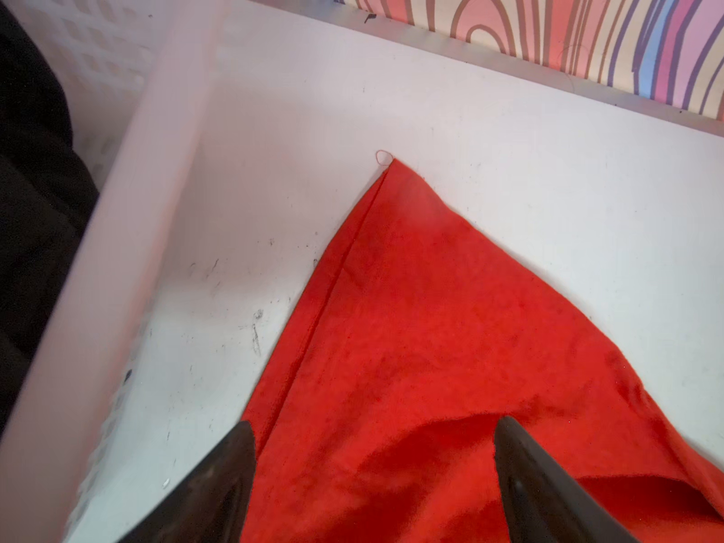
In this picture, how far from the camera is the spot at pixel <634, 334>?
216 mm.
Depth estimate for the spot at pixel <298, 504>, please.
164 mm.
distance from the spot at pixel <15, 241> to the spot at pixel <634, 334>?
343 mm.
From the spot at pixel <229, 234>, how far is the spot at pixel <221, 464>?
133 mm.
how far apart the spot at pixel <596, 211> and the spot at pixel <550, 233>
47 mm.
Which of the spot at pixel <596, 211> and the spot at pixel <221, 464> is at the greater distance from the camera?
The spot at pixel <596, 211>.
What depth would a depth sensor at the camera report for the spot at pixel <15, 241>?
112 mm.
